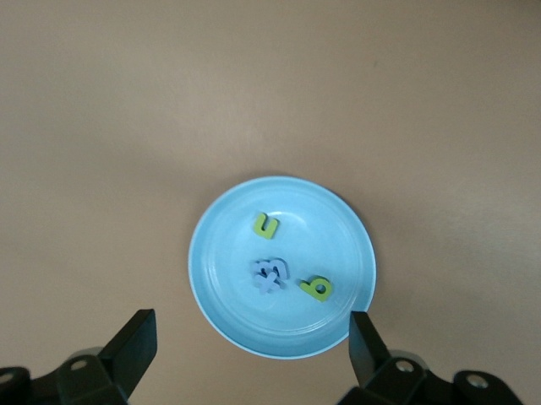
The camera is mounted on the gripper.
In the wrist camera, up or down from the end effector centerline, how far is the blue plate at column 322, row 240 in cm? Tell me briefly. 0.8cm up relative to the gripper axis.
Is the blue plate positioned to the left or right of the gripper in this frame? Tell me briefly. Easy: right.
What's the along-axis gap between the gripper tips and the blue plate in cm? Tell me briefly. Around 18.9cm forward.
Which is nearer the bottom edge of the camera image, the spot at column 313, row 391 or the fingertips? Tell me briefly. The spot at column 313, row 391 is nearer the bottom of the camera image than the fingertips.
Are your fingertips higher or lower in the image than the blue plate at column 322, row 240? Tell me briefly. In the image, the fingertips appear lower than the blue plate at column 322, row 240.
